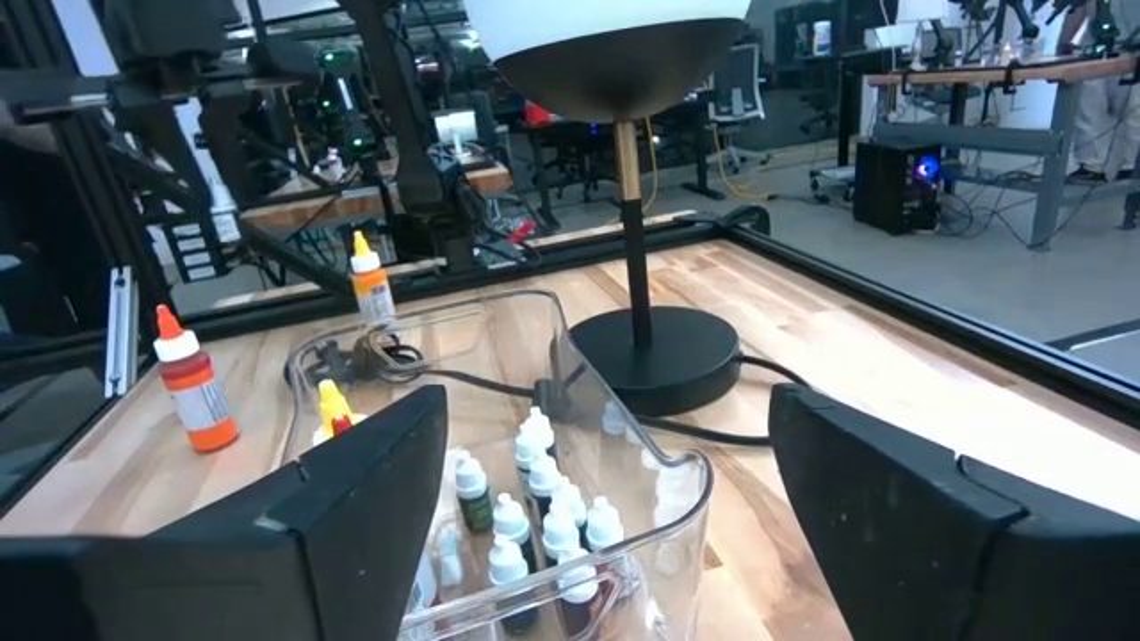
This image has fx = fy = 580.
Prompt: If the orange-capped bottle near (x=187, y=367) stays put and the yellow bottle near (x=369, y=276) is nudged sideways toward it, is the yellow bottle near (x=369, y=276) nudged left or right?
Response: left

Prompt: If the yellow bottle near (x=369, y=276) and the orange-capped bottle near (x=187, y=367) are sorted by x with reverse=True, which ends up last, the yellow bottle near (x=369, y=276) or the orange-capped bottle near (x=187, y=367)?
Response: the orange-capped bottle

